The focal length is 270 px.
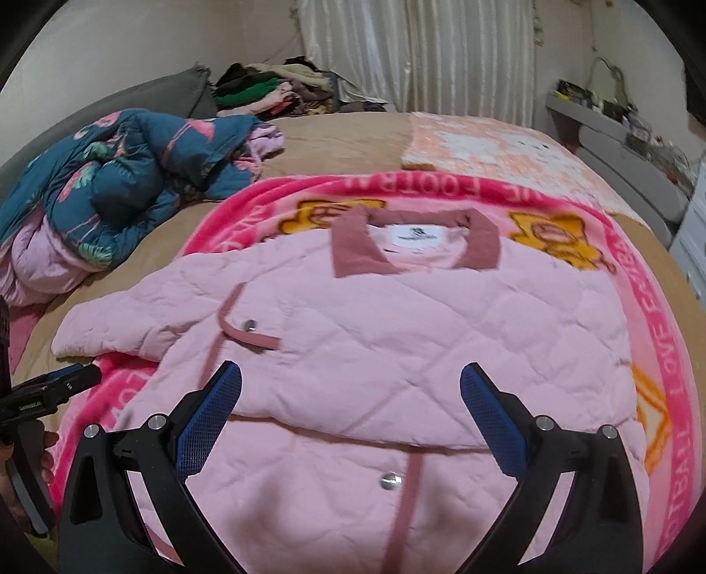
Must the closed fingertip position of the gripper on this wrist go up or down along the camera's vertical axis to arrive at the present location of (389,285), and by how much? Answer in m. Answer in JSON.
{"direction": "up", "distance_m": 0.040}

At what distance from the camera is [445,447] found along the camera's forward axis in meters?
0.167

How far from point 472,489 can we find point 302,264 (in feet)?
0.997

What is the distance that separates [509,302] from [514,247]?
0.458 ft

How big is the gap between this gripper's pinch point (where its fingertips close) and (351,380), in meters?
0.073

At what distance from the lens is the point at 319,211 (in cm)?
47.5

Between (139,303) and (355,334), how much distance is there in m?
0.318

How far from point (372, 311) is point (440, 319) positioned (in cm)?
6.0

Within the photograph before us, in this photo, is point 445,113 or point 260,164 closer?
point 260,164

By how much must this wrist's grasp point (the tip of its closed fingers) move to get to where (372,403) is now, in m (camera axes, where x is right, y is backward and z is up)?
(0.015, -0.055, -0.046)

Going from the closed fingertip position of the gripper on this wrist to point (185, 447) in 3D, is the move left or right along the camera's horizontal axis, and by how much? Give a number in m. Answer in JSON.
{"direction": "left", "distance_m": 0.051}

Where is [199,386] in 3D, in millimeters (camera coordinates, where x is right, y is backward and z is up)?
(-140, -211, -89)

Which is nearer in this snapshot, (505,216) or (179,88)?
(505,216)

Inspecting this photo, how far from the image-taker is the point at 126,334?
260 mm

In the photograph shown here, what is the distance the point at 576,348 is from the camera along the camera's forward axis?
180 mm

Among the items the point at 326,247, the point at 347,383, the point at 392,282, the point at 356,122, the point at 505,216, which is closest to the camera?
the point at 347,383

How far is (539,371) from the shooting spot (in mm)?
178

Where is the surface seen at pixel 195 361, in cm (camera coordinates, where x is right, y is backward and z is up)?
(-16.1, -24.1, -7.4)

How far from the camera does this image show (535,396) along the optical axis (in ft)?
0.547

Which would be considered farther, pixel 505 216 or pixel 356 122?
pixel 356 122

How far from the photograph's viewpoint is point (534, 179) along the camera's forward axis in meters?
0.545

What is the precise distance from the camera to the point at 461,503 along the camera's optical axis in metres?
0.139

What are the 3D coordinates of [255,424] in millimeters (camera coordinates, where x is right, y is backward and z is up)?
(-82, -202, -115)

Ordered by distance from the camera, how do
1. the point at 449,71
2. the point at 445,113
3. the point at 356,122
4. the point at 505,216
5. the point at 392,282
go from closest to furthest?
1. the point at 392,282
2. the point at 505,216
3. the point at 356,122
4. the point at 449,71
5. the point at 445,113

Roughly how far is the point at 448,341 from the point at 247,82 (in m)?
2.090

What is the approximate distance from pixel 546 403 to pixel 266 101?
2.028 metres

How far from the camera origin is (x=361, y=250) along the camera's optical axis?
333 millimetres
